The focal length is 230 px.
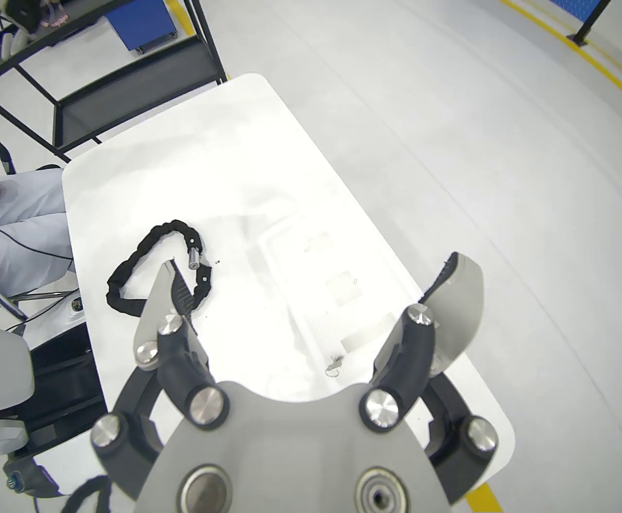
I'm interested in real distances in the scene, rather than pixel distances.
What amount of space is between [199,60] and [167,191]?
0.86 metres

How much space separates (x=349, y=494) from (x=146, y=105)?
1.26 metres

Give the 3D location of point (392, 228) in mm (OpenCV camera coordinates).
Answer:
(423, -82, 1081)

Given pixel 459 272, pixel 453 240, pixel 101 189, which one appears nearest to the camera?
pixel 459 272

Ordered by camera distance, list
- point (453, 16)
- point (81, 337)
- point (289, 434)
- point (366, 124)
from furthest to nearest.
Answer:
point (453, 16) > point (366, 124) > point (81, 337) > point (289, 434)

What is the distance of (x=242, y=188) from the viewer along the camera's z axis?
51.0cm

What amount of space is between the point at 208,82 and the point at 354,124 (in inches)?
30.89

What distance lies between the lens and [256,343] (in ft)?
1.33

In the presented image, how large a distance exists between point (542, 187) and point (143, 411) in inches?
66.00

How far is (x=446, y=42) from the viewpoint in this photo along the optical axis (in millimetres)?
1495

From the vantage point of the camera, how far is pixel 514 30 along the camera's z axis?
1.50 m

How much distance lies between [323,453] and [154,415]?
484 millimetres

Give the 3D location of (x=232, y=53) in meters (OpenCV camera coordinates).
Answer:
(-0.521, -1.417, 1.622)

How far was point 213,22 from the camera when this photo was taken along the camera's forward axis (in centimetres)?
179.6

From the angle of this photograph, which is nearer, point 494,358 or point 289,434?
point 289,434

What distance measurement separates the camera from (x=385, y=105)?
52.61 inches

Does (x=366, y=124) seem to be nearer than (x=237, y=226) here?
No

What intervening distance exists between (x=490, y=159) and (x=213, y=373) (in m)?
1.55

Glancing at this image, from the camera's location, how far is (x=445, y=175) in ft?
3.77

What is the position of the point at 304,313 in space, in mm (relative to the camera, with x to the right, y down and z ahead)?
(2, 111, 380)

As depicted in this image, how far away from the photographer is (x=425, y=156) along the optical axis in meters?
1.20

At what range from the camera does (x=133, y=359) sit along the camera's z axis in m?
0.41

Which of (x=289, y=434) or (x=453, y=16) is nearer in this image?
(x=289, y=434)
